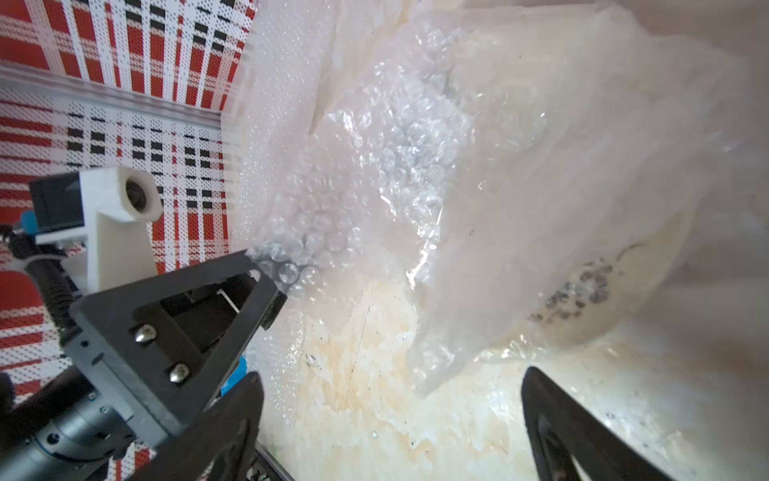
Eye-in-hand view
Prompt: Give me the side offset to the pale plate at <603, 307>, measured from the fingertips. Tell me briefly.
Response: 9.3 cm to the right or so.

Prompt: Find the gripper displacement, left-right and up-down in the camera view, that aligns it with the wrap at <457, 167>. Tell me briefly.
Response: 3.4 cm to the right and 5.7 cm up.

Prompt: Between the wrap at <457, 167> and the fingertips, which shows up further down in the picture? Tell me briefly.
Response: The fingertips are further down in the picture.

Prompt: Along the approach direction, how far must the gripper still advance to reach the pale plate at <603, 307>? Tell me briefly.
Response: 2.9 cm along the approach axis.

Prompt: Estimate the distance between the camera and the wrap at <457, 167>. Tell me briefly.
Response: About 13.3 cm.

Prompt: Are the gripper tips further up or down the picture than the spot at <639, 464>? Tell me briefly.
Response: The gripper tips are further up in the picture.

